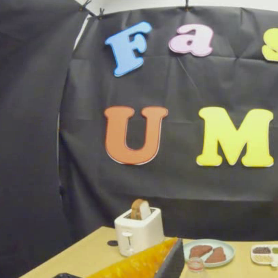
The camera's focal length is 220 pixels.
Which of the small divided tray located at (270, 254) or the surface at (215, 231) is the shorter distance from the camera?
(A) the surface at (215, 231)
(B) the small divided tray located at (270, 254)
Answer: (B)
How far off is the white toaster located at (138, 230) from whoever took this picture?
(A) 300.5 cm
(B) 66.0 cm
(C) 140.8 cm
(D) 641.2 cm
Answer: (B)
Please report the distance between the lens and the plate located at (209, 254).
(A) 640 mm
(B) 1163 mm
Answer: (A)
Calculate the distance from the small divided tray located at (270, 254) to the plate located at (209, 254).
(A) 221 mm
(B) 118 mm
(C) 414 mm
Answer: (A)
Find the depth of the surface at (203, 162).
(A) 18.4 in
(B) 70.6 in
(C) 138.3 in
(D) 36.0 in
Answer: (D)
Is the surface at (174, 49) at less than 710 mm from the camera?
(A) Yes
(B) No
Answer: (B)
